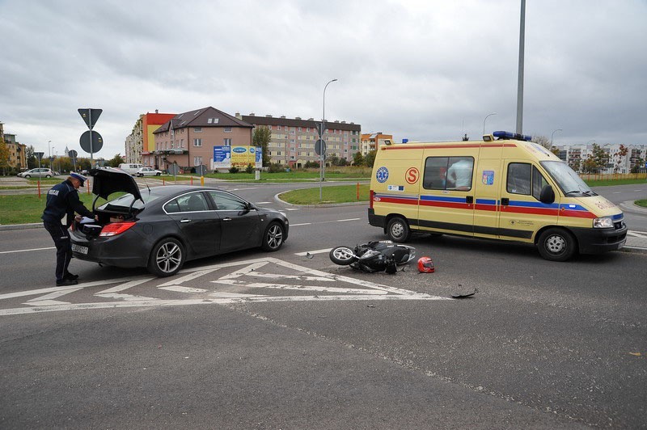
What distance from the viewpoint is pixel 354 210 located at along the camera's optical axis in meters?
18.5

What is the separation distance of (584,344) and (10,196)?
28.5m

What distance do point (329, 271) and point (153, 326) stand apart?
335 cm

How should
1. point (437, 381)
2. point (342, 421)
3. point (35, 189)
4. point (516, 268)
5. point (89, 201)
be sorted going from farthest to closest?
point (35, 189), point (89, 201), point (516, 268), point (437, 381), point (342, 421)

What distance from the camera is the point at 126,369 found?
393cm

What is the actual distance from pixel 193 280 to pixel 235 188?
91.4 ft

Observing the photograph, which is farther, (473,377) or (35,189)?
(35,189)

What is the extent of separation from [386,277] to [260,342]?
3.24m

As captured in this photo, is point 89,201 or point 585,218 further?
point 89,201

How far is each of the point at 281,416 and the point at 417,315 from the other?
2.63m

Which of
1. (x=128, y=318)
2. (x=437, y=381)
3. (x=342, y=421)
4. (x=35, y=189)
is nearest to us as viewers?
(x=342, y=421)

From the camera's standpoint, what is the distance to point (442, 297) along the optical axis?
6203 millimetres

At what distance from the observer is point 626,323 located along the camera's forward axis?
5156mm

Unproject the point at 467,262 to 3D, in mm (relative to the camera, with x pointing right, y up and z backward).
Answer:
(2694, -883, -8547)

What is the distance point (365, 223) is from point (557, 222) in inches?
258

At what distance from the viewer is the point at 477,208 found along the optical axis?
9398 mm

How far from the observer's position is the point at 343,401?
3.41 metres

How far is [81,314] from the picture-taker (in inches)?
213

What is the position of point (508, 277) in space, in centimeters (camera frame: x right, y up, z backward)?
(297, -101, -736)

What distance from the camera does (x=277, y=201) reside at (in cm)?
2273

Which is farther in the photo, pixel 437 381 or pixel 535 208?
pixel 535 208

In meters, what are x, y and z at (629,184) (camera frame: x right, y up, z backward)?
(33.53, 3.32, -50.16)

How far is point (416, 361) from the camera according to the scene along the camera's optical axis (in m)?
4.12
